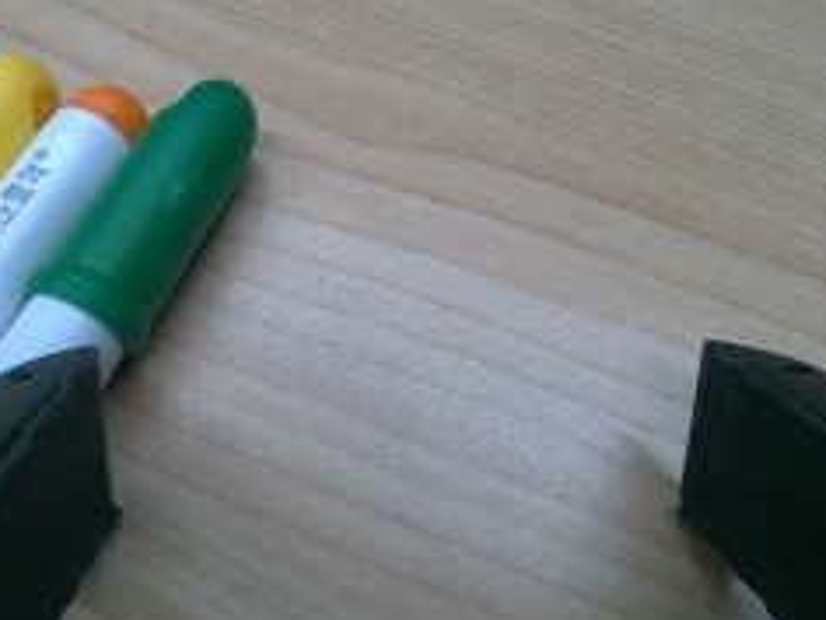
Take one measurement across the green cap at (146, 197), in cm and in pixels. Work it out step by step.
Real span ≈ 1.5 cm
Opposite edges: (114, 176), (205, 234)
Apparent span = √((205 - 114)² + (234 - 176)²) = 108 px
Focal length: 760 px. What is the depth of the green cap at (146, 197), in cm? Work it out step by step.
Distance from the camera = focal length × real span / apparent span = 760 × 1.5 / 108 = 10.6 cm
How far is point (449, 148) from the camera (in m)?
0.134
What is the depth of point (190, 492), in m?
0.104
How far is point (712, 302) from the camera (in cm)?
11.9
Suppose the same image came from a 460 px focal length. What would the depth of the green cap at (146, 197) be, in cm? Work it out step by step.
Distance from the camera = focal length × real span / apparent span = 460 × 1.5 / 108 = 6.4 cm
